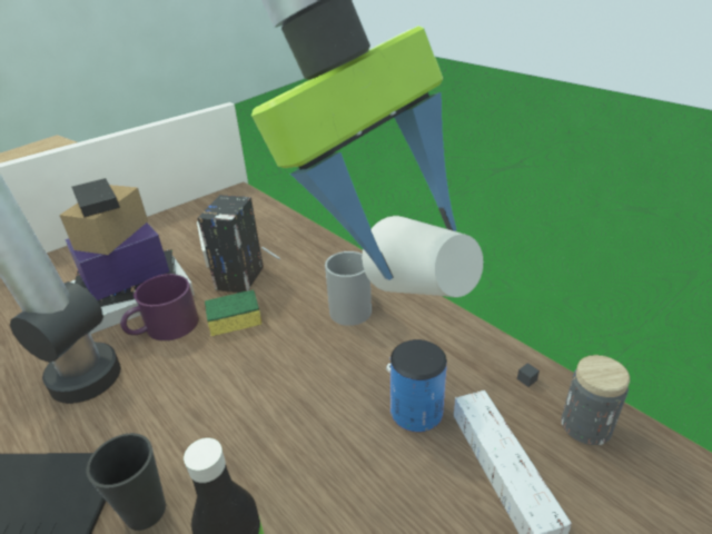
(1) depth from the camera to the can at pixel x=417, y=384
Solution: about 0.652 meters
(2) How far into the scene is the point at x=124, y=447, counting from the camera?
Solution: about 0.606 meters
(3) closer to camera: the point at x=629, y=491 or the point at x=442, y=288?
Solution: the point at x=442, y=288
